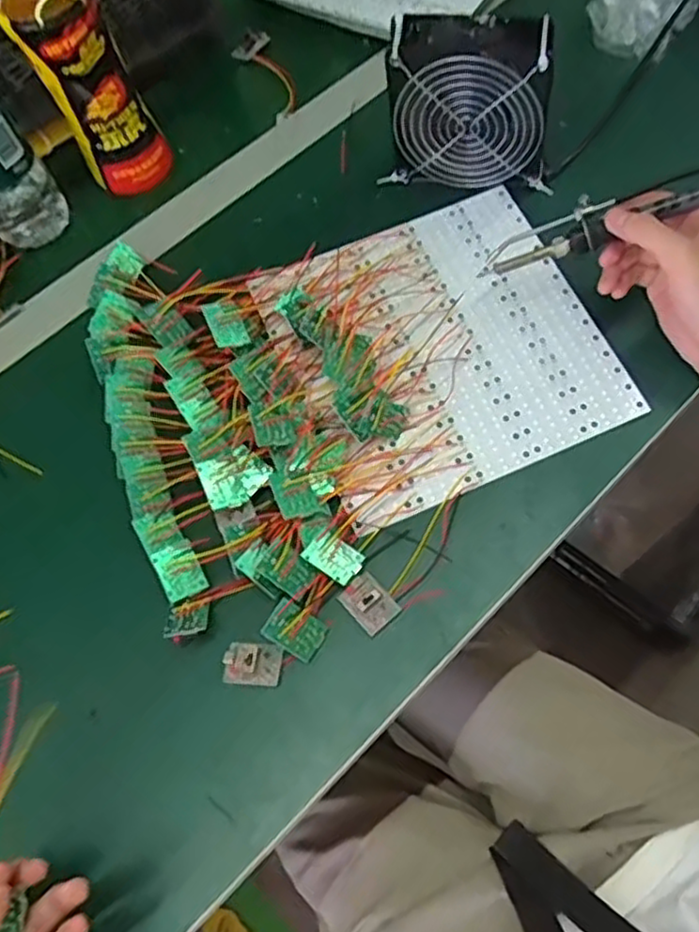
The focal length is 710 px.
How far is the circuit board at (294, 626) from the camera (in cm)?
44.8
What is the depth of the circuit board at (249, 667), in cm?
44.7
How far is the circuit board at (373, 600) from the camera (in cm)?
45.9
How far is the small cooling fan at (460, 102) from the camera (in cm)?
54.9
